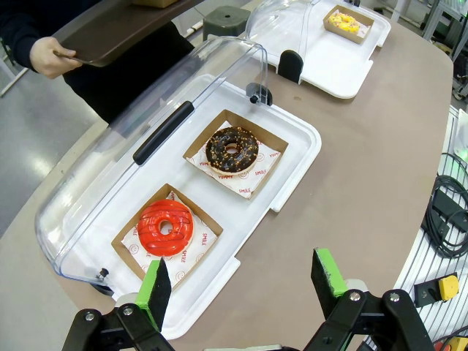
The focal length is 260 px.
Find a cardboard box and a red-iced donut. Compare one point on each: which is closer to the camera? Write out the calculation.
Cardboard box: pixel (360, 17), depth ≈ 64.9 cm
Red-iced donut: pixel (159, 244), depth ≈ 39.4 cm
Compare the depths: 39.4 < 64.9
Closer to the camera: red-iced donut
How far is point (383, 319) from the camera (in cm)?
8.6
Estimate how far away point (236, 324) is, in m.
0.374
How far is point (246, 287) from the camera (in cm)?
39.8
